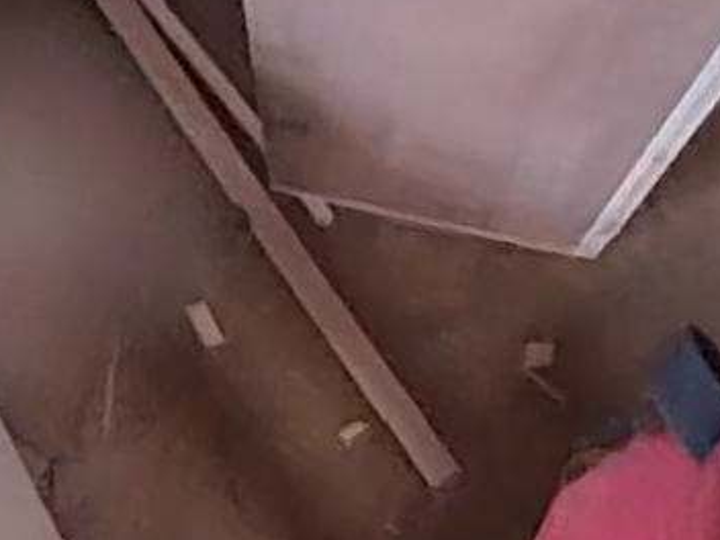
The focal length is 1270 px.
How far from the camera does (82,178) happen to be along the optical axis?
5.219ft

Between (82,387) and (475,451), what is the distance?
0.484 metres

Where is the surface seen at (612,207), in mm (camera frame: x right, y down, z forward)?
(259, -65, 1340)

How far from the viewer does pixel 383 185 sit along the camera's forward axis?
1603 mm

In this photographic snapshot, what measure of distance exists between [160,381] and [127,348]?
5.7 centimetres

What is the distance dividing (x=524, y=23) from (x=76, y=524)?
0.855 m

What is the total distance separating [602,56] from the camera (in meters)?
0.964

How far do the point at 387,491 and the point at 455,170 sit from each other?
1.436 feet

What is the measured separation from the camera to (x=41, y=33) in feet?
5.405

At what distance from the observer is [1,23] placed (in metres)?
1.636

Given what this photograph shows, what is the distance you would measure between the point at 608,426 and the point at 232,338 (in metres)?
0.471

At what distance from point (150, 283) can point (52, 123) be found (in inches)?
9.86

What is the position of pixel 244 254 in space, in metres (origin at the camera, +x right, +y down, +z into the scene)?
(-0.147, -0.020, 1.602)

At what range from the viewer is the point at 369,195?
1600 millimetres

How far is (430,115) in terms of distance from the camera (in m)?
1.179

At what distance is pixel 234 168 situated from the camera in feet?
5.312

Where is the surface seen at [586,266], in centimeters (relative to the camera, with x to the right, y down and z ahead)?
(28.1, -0.5, 163.2)

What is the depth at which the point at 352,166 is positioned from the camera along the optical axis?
159.9 cm
